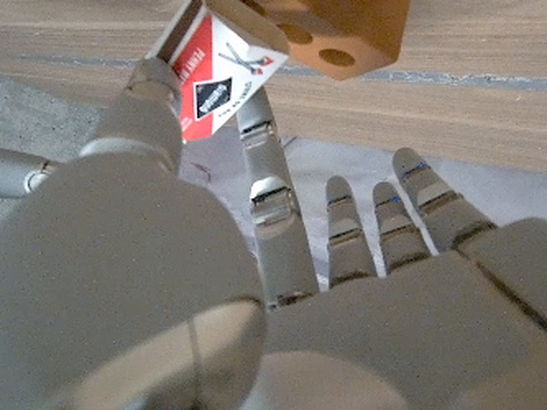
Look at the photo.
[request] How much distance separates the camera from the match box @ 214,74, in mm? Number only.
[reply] 123
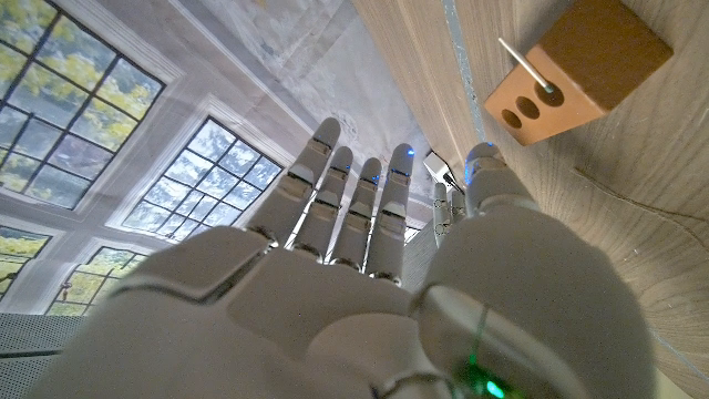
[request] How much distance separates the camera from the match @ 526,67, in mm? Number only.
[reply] 154
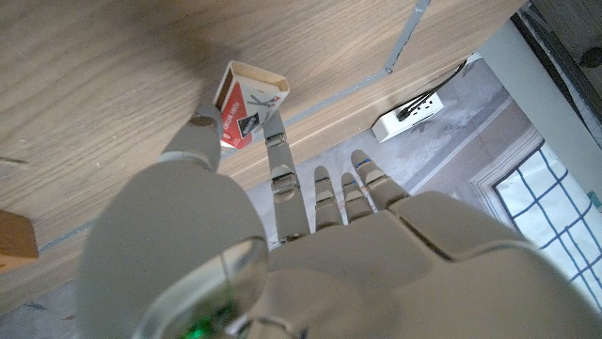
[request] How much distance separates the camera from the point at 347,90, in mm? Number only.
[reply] 284
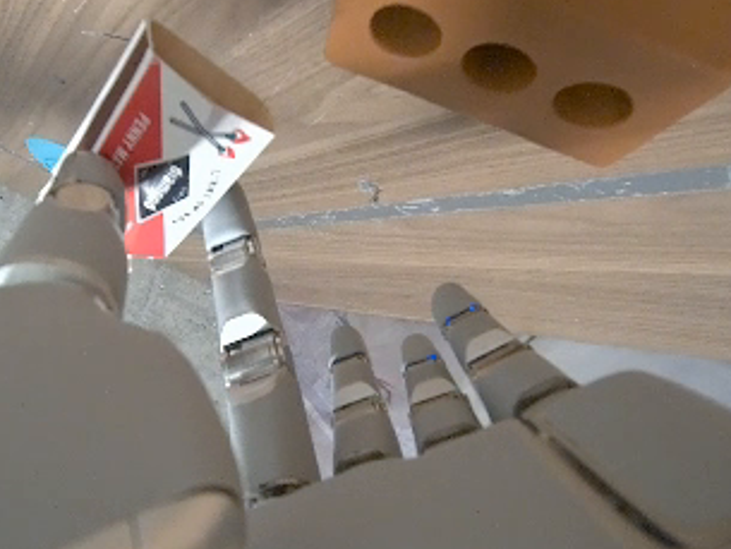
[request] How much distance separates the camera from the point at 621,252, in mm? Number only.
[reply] 340
